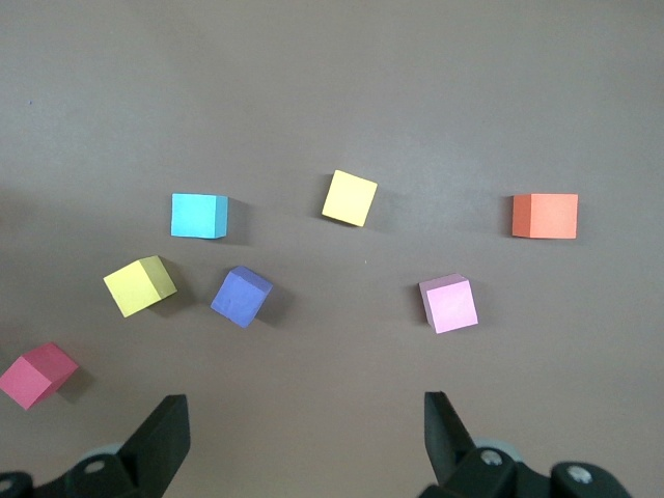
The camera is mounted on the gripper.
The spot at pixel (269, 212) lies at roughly 0.602 m from the camera.
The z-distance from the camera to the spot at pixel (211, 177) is 0.600 m.
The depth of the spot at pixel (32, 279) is 0.622 m.
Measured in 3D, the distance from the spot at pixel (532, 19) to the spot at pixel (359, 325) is 0.506 m.
